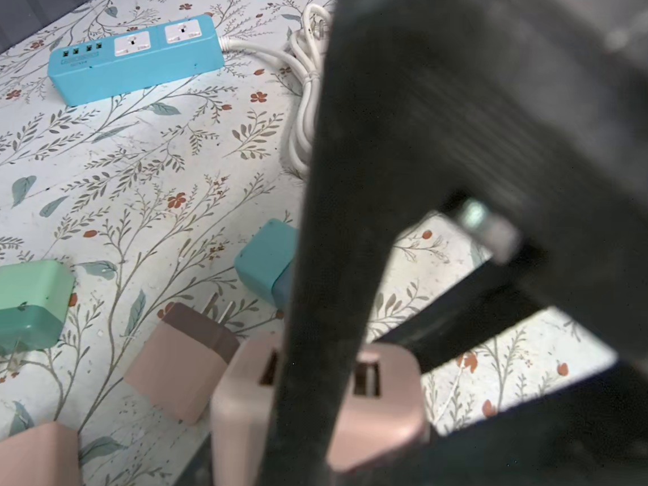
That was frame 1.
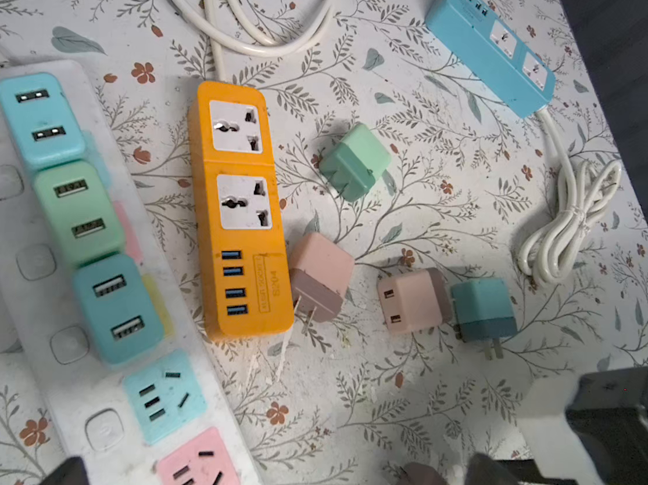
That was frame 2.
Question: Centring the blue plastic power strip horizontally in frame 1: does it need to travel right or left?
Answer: Right

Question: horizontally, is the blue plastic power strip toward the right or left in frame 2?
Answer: Right

